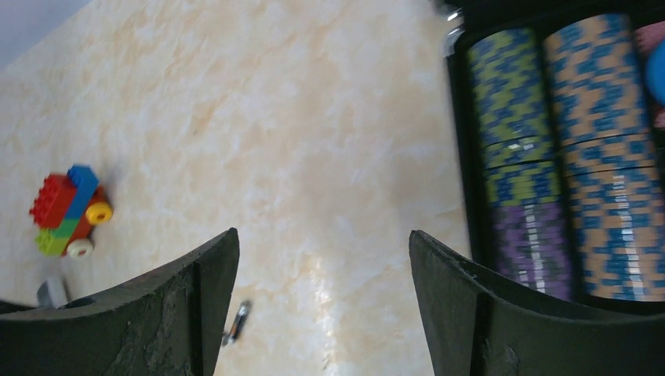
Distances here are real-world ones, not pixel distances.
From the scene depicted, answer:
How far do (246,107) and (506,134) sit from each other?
9.96 inches

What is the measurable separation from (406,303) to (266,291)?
13.8cm

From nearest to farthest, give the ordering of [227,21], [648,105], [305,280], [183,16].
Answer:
[648,105] → [305,280] → [227,21] → [183,16]

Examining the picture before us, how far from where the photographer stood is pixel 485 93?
21.0 cm

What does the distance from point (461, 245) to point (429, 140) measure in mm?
84

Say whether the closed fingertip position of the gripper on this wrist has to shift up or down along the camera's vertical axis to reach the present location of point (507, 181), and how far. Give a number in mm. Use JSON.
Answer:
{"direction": "up", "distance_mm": 26}

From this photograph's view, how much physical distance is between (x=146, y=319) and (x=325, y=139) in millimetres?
250

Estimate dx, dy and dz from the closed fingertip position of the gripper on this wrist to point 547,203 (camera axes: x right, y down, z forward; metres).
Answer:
(0.125, -0.013, 0.040)

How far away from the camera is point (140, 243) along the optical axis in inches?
16.56

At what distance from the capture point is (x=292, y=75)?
0.33 metres

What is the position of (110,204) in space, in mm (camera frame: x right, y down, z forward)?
(-302, 19, 456)

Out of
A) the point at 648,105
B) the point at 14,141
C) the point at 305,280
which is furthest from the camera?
the point at 14,141

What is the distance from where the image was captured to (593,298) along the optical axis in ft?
0.60

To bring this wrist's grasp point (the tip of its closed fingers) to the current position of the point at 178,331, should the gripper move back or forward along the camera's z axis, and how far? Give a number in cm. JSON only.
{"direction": "back", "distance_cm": 6.1}

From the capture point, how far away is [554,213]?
7.41 inches

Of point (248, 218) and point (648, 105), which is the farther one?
point (248, 218)

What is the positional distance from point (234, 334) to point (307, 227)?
13.6 centimetres

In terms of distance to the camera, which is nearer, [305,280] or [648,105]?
[648,105]

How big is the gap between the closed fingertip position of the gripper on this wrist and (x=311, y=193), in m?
0.17

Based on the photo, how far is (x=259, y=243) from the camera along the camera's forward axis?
1.104ft

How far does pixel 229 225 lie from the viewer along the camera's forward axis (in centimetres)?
35.6

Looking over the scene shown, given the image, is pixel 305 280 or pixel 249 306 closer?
pixel 305 280

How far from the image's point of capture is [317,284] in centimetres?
30.4

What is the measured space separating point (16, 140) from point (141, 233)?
397mm

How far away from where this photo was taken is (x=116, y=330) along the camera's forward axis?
62 mm

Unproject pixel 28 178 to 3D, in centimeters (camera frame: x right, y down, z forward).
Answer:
(-51.6, -1.9, 56.8)

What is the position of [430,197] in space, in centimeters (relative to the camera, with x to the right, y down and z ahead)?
(7.6, 0.5, 26.3)
